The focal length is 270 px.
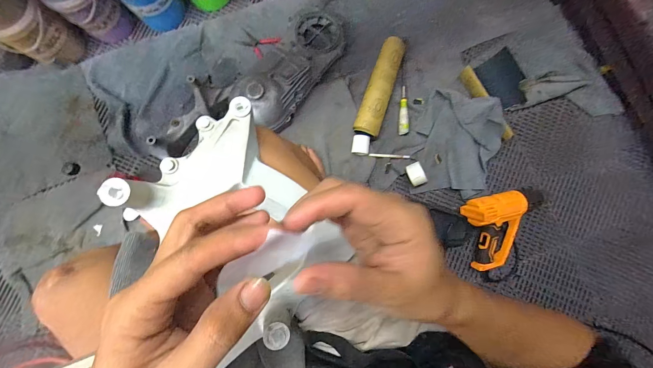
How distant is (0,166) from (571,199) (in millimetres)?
1706

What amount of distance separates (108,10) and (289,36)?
1.653ft

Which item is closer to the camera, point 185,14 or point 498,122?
point 498,122

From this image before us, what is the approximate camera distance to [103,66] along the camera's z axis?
2.759 feet

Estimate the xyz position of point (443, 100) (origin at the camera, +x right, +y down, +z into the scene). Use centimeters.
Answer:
(33.5, -23.9, 78.4)

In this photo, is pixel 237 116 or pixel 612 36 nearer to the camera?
pixel 237 116

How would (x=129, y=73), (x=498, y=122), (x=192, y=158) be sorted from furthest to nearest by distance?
1. (x=129, y=73)
2. (x=498, y=122)
3. (x=192, y=158)

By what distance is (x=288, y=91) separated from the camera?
74.6 centimetres

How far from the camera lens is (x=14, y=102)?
0.82m

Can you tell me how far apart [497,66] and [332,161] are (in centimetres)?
55.7

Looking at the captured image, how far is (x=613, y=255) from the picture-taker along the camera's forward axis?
75.7 cm

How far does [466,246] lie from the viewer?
0.76 m

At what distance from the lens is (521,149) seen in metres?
0.80

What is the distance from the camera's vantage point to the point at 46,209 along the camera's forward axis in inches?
31.62

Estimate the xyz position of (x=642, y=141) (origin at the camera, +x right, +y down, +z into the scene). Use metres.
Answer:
(0.859, -0.115, 0.745)

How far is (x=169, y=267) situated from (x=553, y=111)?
1.04 meters

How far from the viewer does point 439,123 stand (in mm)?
785

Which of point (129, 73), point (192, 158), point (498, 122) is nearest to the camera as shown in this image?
point (192, 158)

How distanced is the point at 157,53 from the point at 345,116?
60.9cm

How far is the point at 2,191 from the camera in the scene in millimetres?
805

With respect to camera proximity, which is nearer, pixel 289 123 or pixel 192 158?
pixel 192 158

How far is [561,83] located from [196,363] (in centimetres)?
102.1

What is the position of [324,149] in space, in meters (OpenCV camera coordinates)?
(-0.006, -0.101, 0.807)
